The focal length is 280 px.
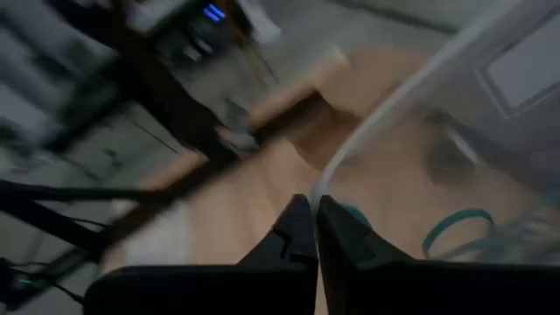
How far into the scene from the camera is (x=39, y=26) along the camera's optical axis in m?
3.132

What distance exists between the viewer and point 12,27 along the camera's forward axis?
3.067 metres

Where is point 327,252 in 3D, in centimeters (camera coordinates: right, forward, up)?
(1.3, 7.8, -2.6)

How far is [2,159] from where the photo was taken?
86.64 inches

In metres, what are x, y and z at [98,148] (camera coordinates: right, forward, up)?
(-1.993, 3.055, 0.112)

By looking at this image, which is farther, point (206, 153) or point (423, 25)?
point (423, 25)

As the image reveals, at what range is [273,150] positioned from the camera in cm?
60.7

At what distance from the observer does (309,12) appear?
2790 millimetres

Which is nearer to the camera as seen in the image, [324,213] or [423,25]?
[324,213]

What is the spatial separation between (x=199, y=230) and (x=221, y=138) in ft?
0.634

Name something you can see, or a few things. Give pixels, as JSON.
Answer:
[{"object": "clear plastic bag", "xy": [455, 114]}]

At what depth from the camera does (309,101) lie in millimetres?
639

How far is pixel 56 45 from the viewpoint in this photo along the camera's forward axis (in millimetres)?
3230

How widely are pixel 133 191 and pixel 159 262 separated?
0.164 metres

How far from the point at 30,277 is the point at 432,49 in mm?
1988

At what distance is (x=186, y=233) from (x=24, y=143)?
246.7cm

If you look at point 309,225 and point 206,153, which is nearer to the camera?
point 309,225

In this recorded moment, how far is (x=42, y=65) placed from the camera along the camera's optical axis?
3272 mm
